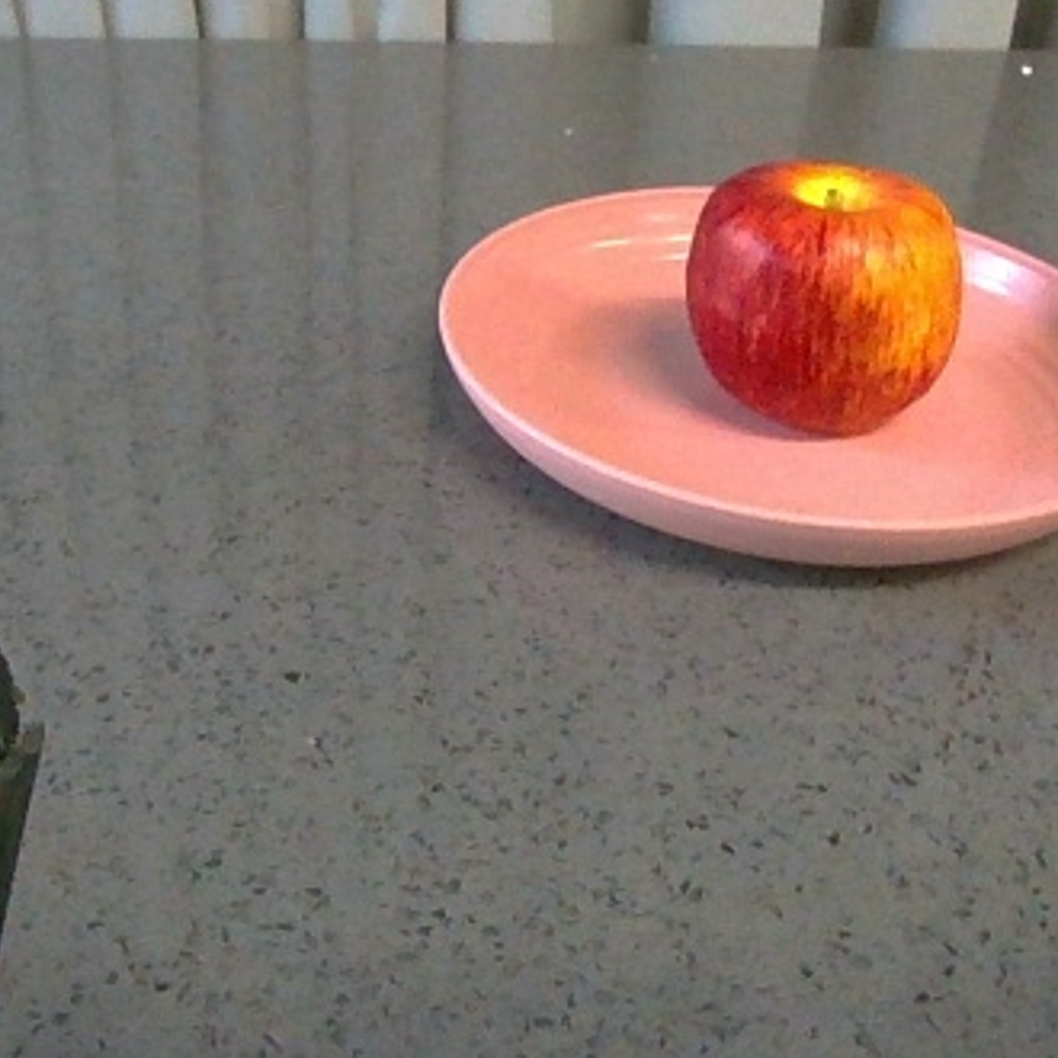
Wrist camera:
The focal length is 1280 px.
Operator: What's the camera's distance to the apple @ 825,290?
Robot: about 31 centimetres
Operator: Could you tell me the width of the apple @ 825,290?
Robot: about 7 centimetres
